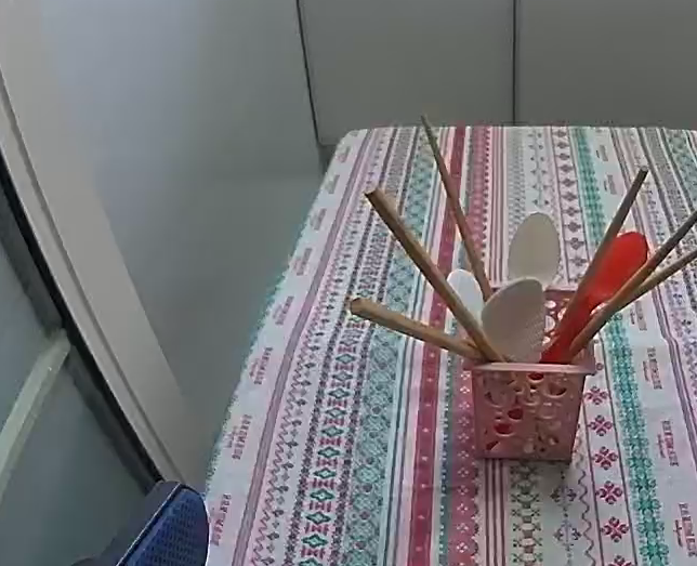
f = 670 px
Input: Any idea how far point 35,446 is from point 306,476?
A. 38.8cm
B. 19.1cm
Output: B.
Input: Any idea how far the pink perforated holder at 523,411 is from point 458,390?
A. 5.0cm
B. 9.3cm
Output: B.
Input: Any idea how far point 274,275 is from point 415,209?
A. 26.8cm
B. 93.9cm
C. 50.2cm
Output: C.
